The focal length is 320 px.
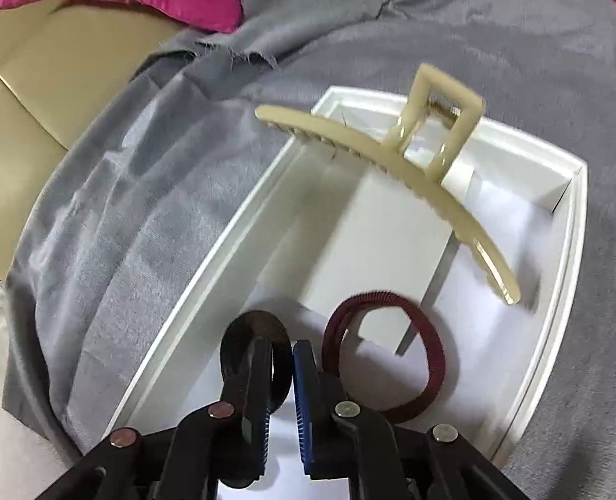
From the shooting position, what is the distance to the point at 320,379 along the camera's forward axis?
97 millimetres

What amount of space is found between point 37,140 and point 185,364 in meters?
0.367

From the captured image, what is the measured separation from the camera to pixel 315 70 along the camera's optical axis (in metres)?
0.268

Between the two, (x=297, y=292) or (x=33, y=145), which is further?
(x=33, y=145)

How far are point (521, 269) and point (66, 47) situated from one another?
520 mm

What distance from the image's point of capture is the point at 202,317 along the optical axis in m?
0.134

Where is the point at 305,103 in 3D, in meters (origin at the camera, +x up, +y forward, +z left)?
(0.121, 0.241, 0.000)

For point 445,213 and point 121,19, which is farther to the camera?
point 121,19

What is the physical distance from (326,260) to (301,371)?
0.063 meters

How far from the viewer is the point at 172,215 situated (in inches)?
8.52

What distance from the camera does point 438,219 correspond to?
0.139 m

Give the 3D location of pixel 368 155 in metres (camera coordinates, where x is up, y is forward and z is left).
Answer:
(0.035, 0.113, -0.023)

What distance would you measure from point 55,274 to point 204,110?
22.8cm

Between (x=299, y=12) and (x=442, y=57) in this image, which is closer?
(x=442, y=57)

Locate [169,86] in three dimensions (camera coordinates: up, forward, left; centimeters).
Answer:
(17.0, 27.0, 13.6)

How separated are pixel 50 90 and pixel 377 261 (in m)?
0.431

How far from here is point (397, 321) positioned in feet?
0.419

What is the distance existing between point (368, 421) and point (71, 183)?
14.98 inches

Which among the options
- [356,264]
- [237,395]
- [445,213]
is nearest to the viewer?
[237,395]

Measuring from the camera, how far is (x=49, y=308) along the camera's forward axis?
0.756ft

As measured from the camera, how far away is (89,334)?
19.5 centimetres

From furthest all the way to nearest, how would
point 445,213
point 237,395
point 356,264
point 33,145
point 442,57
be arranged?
1. point 33,145
2. point 442,57
3. point 356,264
4. point 445,213
5. point 237,395

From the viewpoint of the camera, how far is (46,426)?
180 millimetres
